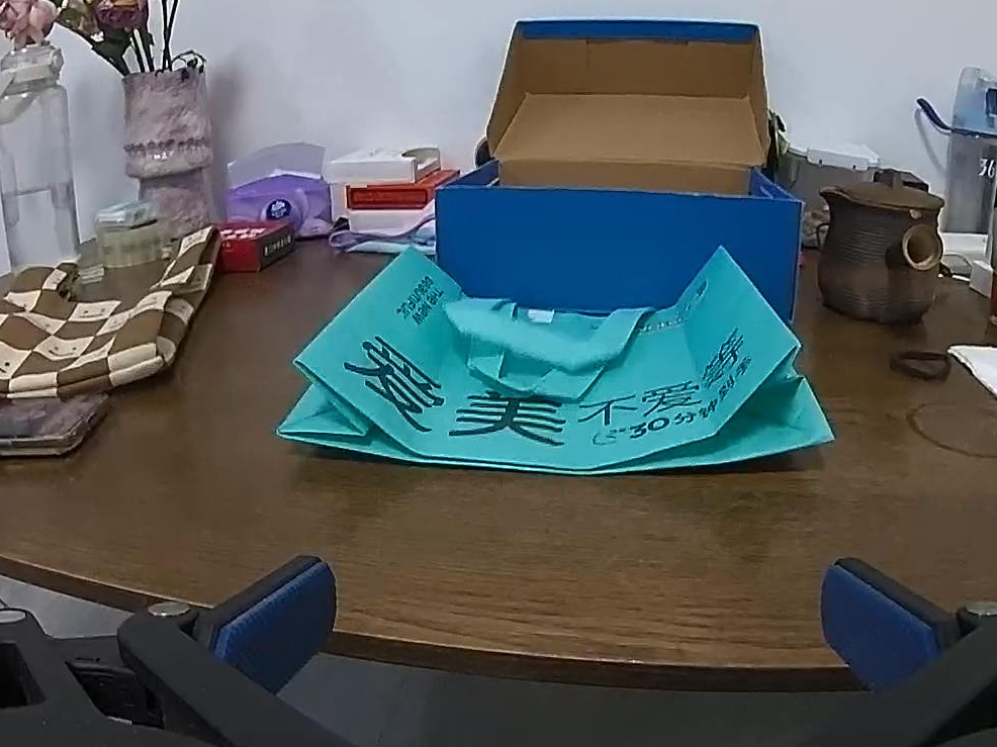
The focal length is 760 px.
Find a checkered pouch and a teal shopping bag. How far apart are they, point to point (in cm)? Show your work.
Checkered pouch: pixel (35, 339), depth ~ 47.3 cm
Teal shopping bag: pixel (429, 375), depth ~ 44.3 cm
Offset in the image plane ~ 33.1 cm
Depth offset = 47.3 - 44.3 = 3.0 cm
Straight-line distance = sqrt(offset in the image plane**2 + depth offset**2) = sqrt(33.1**2 + 3.0**2) = 33.2 cm
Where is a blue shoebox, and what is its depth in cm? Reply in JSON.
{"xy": [625, 133], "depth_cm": 81.5}
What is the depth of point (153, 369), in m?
0.444
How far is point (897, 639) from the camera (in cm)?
10.7
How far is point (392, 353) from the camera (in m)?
0.426
